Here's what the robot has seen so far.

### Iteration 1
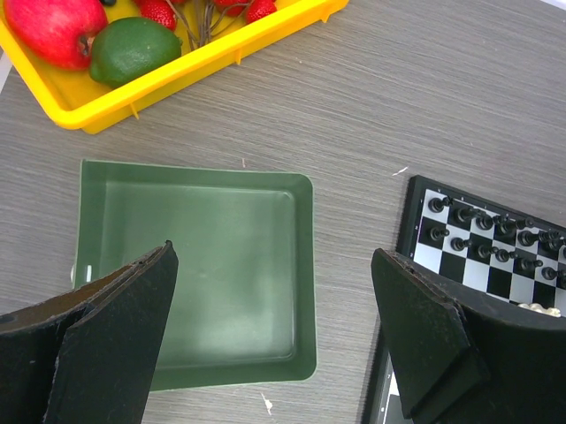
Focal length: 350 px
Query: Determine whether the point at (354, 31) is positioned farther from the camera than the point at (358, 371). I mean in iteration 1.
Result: Yep.

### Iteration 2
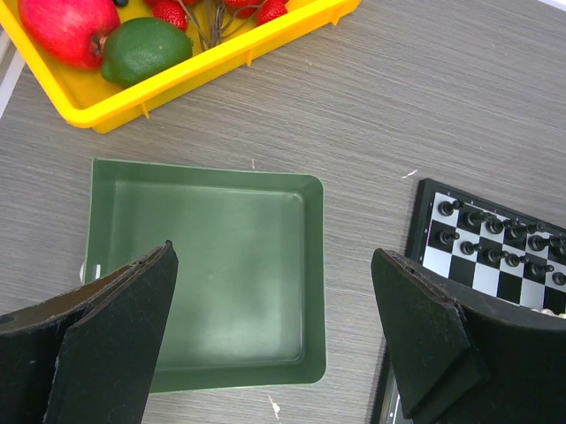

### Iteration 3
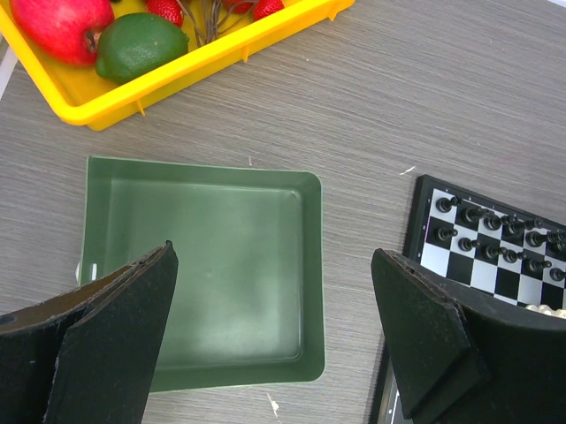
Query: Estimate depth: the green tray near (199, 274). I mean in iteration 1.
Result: 339 millimeters.

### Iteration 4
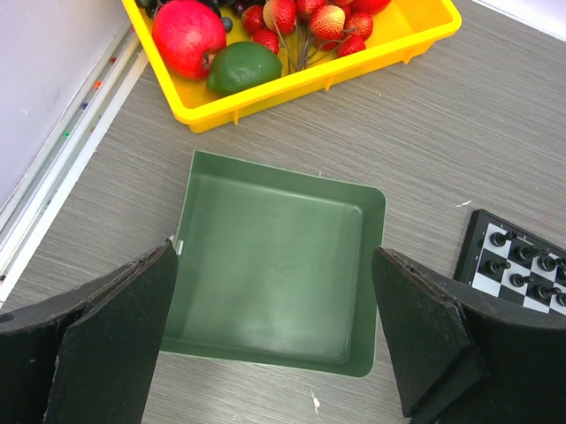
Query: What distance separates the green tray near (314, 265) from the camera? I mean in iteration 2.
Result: 332 millimeters.
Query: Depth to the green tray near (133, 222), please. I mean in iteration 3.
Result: 329 millimeters.
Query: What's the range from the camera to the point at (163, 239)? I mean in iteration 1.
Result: 337 millimeters.
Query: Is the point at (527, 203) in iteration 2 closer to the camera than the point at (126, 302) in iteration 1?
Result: Nope.
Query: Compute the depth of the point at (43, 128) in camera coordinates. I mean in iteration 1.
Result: 332 millimeters.
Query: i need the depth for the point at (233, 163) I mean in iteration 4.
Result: 347 millimeters.
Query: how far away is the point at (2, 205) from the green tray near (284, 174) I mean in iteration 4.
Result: 297 millimeters.
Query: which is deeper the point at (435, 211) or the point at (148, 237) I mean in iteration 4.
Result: The point at (435, 211).
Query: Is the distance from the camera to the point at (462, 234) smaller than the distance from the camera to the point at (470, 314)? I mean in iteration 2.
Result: Nope.
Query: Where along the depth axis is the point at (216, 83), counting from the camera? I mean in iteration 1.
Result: 380 millimeters.
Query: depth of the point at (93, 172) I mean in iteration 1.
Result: 295 millimeters.
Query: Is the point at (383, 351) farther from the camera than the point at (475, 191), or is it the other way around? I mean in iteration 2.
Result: The point at (475, 191).
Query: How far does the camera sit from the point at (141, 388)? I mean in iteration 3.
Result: 110 millimeters.
